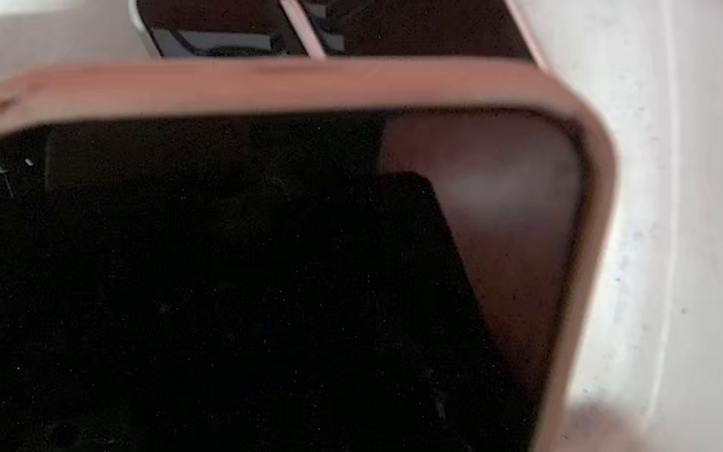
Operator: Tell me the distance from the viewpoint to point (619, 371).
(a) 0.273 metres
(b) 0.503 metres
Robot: a
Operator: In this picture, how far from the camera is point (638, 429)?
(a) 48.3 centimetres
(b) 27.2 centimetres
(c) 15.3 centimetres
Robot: b
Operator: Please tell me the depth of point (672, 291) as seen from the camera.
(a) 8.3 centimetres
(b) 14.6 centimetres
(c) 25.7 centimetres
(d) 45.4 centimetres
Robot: c
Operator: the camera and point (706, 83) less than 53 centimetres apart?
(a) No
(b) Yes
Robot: b
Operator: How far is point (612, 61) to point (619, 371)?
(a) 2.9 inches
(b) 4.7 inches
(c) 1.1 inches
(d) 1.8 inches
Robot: b
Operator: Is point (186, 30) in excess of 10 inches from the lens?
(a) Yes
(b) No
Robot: b
